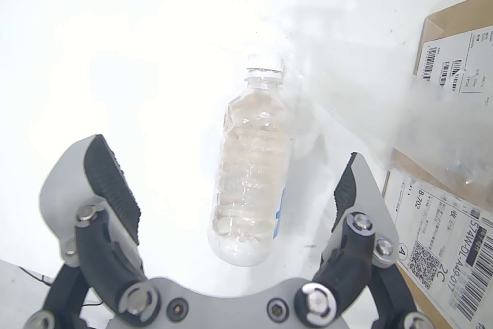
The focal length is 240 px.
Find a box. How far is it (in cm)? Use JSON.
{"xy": [476, 252], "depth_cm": 13.4}
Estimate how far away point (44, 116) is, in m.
0.25
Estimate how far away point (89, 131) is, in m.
0.25
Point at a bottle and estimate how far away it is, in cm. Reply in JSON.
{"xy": [257, 122], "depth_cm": 17.9}
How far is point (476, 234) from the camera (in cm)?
13.5
